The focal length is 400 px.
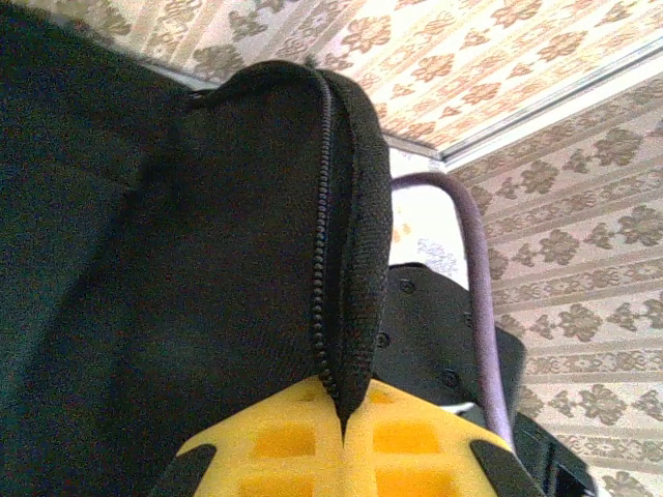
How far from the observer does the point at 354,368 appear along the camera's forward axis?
0.080 meters

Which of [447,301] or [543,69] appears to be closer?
[447,301]

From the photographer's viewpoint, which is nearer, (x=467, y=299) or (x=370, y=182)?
(x=370, y=182)

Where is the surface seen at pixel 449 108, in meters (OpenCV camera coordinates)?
(0.207, -0.256, 0.729)

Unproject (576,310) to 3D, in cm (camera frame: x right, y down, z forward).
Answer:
(43.6, 11.0, 72.2)

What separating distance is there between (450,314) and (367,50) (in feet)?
1.599

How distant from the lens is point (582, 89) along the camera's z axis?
2.292ft

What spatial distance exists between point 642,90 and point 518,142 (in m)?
0.210

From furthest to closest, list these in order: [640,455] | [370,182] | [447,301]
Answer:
1. [640,455]
2. [447,301]
3. [370,182]

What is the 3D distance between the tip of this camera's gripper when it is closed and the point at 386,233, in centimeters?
3.9

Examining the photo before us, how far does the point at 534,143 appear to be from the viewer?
787mm

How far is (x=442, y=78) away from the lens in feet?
2.081

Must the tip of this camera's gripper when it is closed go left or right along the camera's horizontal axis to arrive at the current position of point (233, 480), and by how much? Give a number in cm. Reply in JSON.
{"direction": "left", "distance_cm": 1.6}

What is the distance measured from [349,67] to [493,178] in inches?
17.03

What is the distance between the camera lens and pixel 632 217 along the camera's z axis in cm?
66.3

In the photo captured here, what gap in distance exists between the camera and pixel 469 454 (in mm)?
60

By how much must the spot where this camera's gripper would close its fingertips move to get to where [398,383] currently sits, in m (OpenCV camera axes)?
(0.019, 0.011, 0.041)

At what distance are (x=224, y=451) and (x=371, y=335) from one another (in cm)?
3.5

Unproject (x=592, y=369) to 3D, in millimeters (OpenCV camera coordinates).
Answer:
(451, 211, 701)

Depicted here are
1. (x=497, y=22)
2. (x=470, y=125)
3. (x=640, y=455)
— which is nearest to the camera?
(x=497, y=22)

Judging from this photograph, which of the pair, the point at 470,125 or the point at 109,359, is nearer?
the point at 109,359

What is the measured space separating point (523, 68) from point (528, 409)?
0.623 meters

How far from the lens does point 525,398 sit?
2.573 feet

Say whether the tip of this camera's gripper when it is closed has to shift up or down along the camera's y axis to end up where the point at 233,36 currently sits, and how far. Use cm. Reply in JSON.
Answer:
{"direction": "up", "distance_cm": 28.9}

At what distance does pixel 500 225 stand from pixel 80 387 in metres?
0.813

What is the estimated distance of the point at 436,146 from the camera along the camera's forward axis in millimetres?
881

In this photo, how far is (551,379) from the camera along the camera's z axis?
0.750 metres
